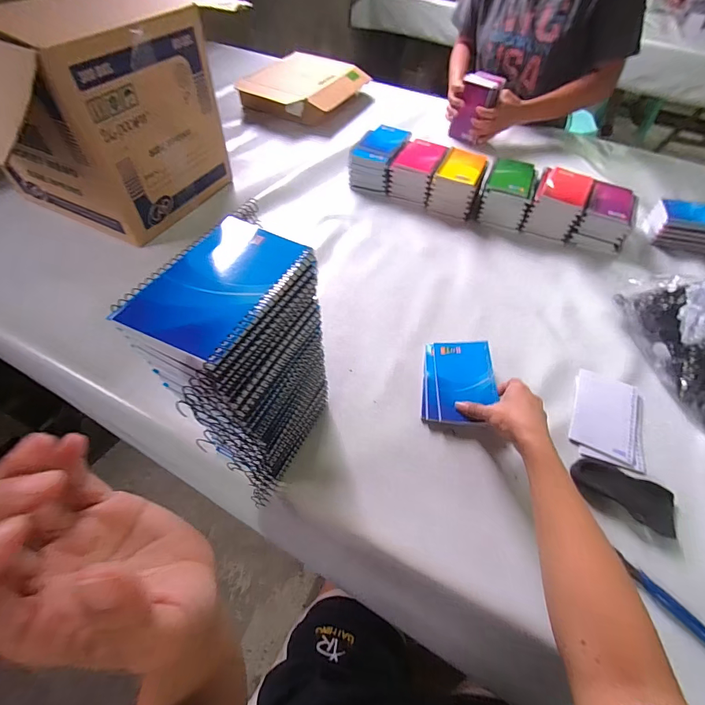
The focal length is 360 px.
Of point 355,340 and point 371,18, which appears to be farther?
point 371,18

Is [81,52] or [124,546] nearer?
[124,546]

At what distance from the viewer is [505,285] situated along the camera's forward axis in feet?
2.18

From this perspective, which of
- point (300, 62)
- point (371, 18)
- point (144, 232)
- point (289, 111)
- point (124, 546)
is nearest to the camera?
point (124, 546)

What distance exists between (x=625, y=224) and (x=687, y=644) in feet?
2.17

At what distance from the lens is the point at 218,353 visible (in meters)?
0.23

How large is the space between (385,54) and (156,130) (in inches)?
83.02

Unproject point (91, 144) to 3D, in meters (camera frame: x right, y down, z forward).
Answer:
(-0.379, -0.302, 0.527)

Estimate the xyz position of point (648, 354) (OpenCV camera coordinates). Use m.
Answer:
(0.460, 0.003, 0.565)

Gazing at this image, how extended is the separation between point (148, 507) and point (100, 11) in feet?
2.48

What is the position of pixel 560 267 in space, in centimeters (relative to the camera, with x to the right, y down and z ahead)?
(40.0, -16.4, 69.7)

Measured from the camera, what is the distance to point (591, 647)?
26.7 cm

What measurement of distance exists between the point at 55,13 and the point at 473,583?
3.072 feet

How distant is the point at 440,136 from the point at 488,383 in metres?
0.76

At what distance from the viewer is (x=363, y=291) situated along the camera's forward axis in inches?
25.12

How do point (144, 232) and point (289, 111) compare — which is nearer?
point (144, 232)

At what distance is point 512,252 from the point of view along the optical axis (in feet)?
2.34

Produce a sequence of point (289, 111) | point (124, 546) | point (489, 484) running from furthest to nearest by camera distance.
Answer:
point (289, 111) → point (489, 484) → point (124, 546)

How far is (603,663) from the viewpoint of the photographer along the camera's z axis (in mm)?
258

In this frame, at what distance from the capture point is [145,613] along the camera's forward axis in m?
0.13

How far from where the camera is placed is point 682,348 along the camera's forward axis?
1.734 ft

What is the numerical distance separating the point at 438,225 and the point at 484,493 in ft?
1.74

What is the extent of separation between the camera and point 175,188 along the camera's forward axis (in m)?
0.68
